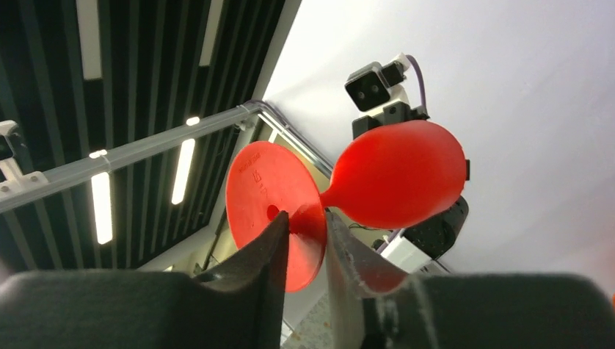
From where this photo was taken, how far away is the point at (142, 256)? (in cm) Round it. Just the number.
368

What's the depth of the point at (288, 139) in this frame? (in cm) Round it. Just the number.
93

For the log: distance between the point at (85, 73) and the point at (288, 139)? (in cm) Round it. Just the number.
141

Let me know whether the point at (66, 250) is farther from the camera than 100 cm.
yes

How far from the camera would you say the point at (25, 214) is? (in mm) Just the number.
2080

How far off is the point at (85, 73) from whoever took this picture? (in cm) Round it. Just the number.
167

